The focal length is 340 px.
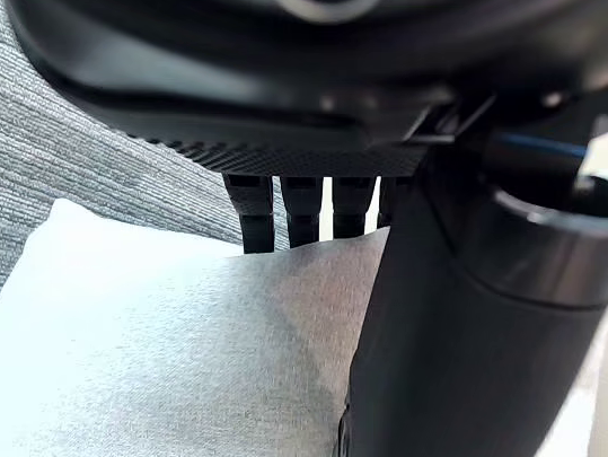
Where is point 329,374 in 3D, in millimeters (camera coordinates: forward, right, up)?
(129, 10, -58)

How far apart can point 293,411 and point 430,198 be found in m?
0.108

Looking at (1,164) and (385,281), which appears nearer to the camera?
(385,281)

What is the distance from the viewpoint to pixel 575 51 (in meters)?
0.047

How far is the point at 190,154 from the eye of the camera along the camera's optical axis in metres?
0.080

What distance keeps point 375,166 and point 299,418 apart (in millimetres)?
104

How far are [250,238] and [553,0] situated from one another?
124mm

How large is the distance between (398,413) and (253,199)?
89mm

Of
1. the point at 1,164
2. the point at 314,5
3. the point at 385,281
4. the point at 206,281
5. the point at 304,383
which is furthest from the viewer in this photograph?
the point at 1,164

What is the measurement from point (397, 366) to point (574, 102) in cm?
5.2

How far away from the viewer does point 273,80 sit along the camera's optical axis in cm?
5.3

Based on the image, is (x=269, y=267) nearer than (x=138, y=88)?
No

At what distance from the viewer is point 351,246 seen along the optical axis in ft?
0.448

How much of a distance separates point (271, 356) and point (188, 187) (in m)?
0.277

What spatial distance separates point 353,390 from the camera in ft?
0.251

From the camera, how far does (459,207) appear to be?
5.1cm

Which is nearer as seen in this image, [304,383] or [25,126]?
[304,383]

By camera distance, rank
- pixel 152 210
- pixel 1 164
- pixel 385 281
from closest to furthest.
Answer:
pixel 385 281
pixel 1 164
pixel 152 210

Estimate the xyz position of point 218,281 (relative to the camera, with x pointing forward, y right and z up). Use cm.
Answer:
(16.2, -4.1, -2.6)

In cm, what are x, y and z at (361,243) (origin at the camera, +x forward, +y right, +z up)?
(13.3, 2.3, -0.6)

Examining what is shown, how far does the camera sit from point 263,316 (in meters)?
0.147

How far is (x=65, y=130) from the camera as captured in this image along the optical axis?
1.061ft

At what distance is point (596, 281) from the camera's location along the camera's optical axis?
0.144ft
